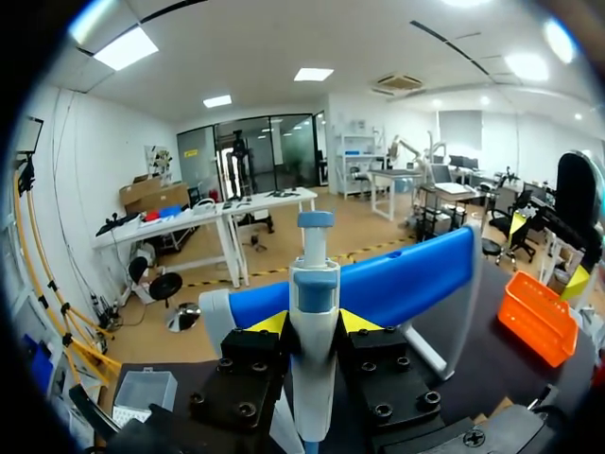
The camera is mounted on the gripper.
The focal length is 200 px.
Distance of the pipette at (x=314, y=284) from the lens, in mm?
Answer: approximately 95 mm
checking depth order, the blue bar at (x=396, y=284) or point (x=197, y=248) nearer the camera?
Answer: the blue bar at (x=396, y=284)
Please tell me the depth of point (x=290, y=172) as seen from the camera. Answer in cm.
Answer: approximately 564.4 cm
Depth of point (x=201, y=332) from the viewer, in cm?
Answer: approximately 127.1 cm
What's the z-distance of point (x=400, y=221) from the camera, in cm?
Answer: approximately 294.8 cm
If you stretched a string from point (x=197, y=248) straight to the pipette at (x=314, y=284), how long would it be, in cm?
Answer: approximately 306.0 cm
